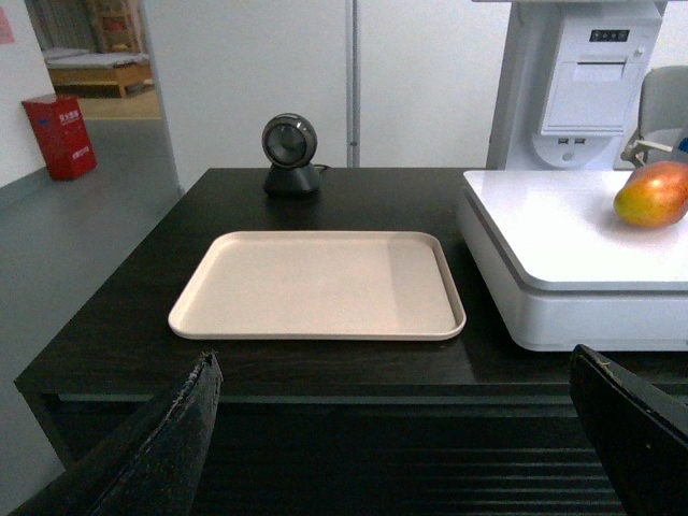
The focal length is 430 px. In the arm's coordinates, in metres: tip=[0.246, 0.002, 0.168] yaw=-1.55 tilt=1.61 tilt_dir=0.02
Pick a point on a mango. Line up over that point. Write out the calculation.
Mango: pixel (651, 195)
Going straight down, the gripper lands: below the image
Gap right in the image ≈ 0.276 m
Gap up in the image ≈ 0.312 m
Image right, in the arm's axes = (cos(yaw), sin(yaw)) = (cos(-1.55), sin(-1.55)) = (0.021, -1.000)
Image up, in the arm's axes = (-sin(yaw), cos(yaw)) = (1.000, 0.021)
Move = gap right × image right + gap up × image up = 0.276 × (0.021, -1.000) + 0.312 × (1.000, 0.021) = (0.318, -0.269) m
Target = tip + move = (0.246, 0.002) + (0.318, -0.269) = (0.564, -0.267) m
Length of the move = √(0.318² + (-0.269)²) = 0.417 m
Lined up before the move (within 0.02 m)? 0.417 ≥ 0.02, so no
